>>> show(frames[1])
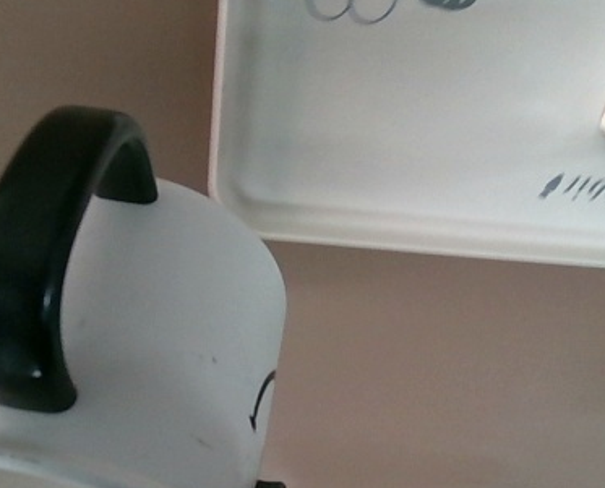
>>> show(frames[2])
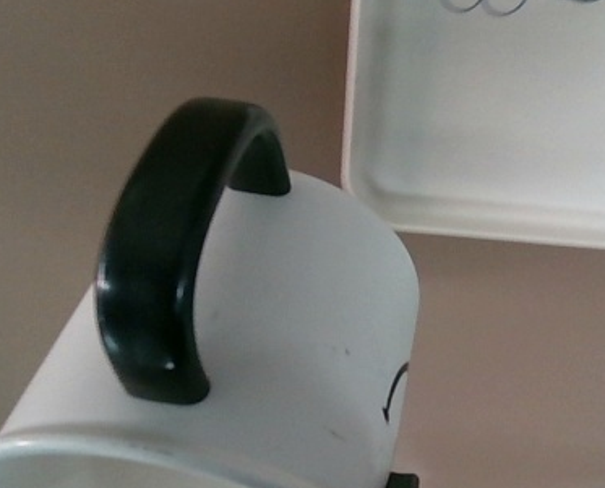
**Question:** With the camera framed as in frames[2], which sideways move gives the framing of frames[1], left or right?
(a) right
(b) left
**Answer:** a

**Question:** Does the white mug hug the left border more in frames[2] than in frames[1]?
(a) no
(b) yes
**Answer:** a

